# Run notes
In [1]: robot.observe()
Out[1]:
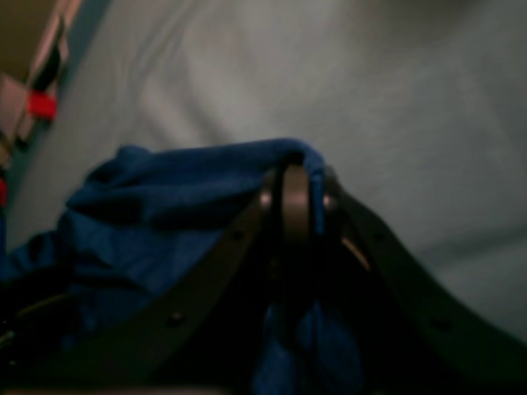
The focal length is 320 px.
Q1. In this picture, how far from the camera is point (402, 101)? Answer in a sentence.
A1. Relative to the camera, point (402, 101) sits at a depth of 0.133 metres.

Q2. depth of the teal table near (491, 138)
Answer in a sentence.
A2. The teal table near (491, 138) appears at a camera distance of 0.107 metres.

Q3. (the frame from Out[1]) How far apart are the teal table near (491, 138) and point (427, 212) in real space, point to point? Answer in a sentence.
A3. The distance from the teal table near (491, 138) to point (427, 212) is 0.036 metres.

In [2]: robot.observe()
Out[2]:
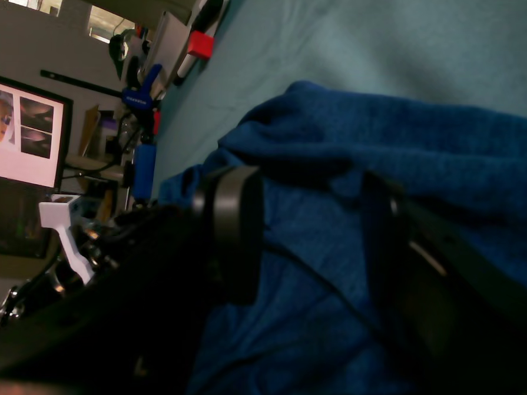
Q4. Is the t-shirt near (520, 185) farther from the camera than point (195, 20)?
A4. No.

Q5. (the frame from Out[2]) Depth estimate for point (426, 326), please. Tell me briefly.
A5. The camera sees point (426, 326) at a depth of 0.074 metres.

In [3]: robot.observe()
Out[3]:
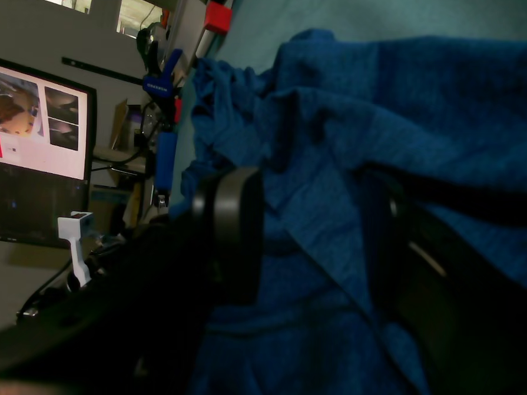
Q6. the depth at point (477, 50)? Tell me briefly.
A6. Point (477, 50) sits 0.102 metres from the camera.

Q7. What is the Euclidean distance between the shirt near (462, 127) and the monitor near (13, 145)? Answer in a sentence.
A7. The actual distance between the shirt near (462, 127) and the monitor near (13, 145) is close to 0.961 metres.

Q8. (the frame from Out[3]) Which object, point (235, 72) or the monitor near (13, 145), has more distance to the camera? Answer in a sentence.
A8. Seen from the camera, of point (235, 72) and the monitor near (13, 145) the further one is the monitor near (13, 145).

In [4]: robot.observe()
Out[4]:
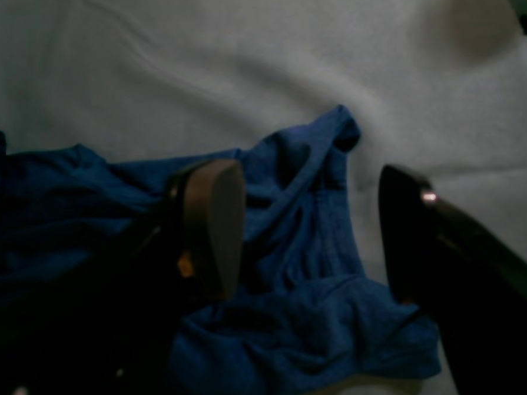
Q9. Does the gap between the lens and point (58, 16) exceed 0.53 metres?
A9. No.

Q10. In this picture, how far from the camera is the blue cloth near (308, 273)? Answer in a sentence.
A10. The blue cloth near (308, 273) is at a depth of 0.206 metres.

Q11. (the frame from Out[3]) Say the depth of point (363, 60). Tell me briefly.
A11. The depth of point (363, 60) is 0.153 metres.

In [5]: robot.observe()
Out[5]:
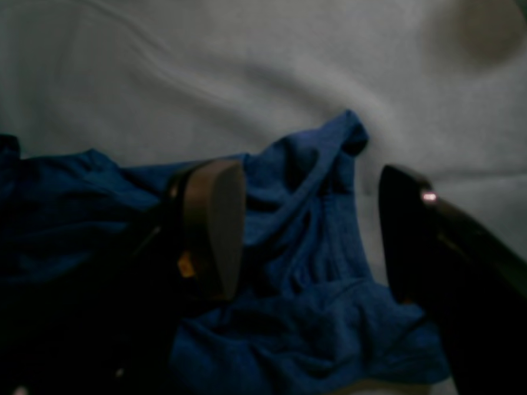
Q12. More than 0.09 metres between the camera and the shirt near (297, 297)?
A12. Yes.

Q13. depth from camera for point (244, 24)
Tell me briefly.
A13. The distance between the lens and point (244, 24) is 0.287 metres.

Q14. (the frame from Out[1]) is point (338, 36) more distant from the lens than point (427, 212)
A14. Yes.

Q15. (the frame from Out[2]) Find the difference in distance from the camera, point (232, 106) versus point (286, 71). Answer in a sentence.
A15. Compared with point (286, 71), point (232, 106) is farther from the lens by 0.100 metres.

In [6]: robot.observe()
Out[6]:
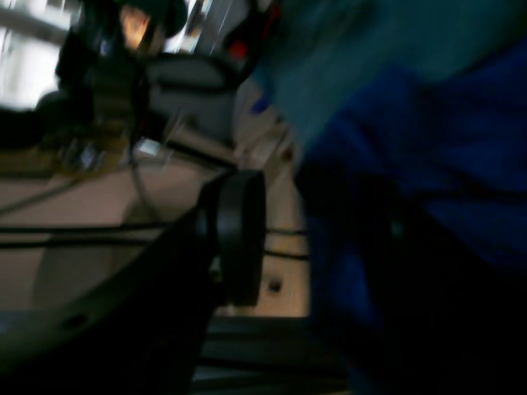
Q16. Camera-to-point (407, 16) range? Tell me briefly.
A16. The camera is separated from point (407, 16) by 0.203 metres.

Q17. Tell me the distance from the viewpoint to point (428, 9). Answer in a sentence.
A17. Relative to the camera, point (428, 9) sits at a depth of 0.188 metres.

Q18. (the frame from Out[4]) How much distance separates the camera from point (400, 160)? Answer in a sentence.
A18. Relative to the camera, point (400, 160) sits at a depth of 0.221 metres.

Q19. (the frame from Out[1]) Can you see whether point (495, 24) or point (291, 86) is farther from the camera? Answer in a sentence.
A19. Between point (495, 24) and point (291, 86), the more distant from the lens is point (291, 86).

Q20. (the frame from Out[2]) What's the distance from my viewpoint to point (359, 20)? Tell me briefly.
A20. The depth of point (359, 20) is 0.213 metres.

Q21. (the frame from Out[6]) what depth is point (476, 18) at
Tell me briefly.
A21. The camera sees point (476, 18) at a depth of 0.156 metres.

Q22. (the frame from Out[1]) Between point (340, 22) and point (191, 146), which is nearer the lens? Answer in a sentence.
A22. In the comparison between point (191, 146) and point (340, 22), the closer to the camera is point (340, 22).

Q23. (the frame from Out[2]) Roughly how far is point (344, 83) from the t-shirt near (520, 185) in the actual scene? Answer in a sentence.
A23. A string stretched from point (344, 83) to the t-shirt near (520, 185) would measure 0.150 metres.

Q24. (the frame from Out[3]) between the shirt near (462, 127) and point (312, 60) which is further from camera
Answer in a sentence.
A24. Of the shirt near (462, 127) and point (312, 60), the more remote from the camera is point (312, 60).

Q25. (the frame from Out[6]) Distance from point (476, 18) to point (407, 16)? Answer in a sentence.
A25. A string stretched from point (407, 16) to point (476, 18) would measure 0.056 metres.

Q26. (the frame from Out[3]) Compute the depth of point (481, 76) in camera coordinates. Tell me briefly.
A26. Point (481, 76) lies at roughly 0.101 metres from the camera.

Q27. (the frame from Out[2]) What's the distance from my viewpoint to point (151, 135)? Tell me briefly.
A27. The camera is separated from point (151, 135) by 0.769 metres.

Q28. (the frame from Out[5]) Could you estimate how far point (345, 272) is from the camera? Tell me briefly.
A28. The z-distance from the camera to point (345, 272) is 0.204 metres.

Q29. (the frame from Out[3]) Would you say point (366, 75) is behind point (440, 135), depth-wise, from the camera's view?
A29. Yes.

